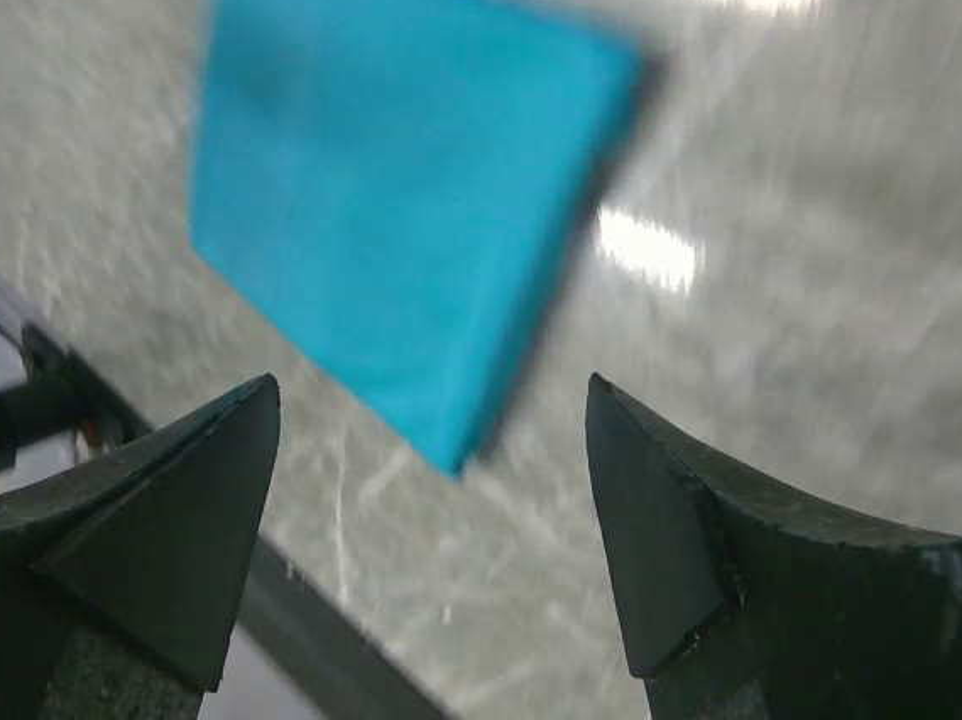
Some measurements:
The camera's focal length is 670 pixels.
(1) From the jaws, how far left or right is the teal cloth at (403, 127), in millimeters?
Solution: 16 mm to the left
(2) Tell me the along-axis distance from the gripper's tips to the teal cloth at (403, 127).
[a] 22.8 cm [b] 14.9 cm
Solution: [b] 14.9 cm
